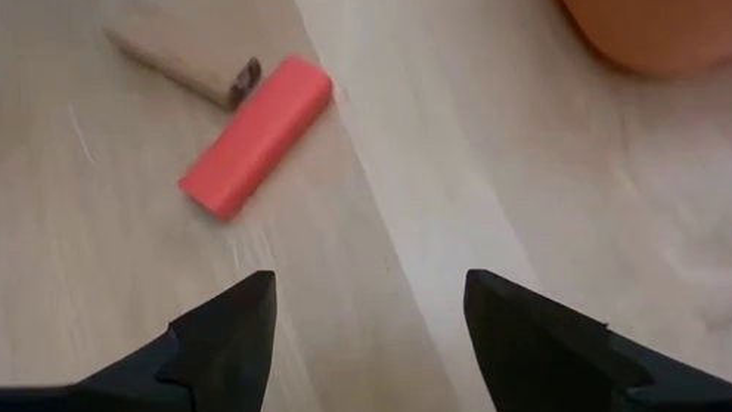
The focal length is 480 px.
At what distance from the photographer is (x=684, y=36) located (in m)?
0.17

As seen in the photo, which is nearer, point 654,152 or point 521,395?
point 521,395

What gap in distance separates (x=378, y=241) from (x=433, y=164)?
4.0 cm

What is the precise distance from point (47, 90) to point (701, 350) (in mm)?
296

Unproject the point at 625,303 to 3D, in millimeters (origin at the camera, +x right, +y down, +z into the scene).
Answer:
(95, 36, 182)

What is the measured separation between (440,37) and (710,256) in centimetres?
13.8

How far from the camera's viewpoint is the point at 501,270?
18.7 centimetres

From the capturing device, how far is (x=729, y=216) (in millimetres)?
190

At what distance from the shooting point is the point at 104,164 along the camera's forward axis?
0.21 metres

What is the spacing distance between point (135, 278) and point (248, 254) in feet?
0.16

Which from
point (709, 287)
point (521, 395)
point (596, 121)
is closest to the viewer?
point (521, 395)

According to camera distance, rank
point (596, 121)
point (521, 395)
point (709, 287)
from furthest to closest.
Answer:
point (596, 121)
point (709, 287)
point (521, 395)

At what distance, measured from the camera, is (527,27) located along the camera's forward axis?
0.22m

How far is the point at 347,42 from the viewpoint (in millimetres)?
220

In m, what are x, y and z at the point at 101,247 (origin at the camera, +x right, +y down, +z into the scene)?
(-0.113, 0.018, 0.195)

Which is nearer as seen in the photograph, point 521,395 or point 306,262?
point 521,395

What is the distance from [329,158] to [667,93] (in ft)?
0.47

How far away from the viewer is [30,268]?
0.19 metres

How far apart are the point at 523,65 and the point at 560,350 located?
167 millimetres

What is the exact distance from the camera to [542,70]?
0.21 metres

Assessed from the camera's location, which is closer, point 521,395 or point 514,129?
point 521,395

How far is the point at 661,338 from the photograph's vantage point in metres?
0.18

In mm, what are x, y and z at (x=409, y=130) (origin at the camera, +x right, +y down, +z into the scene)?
(18, -32, 206)
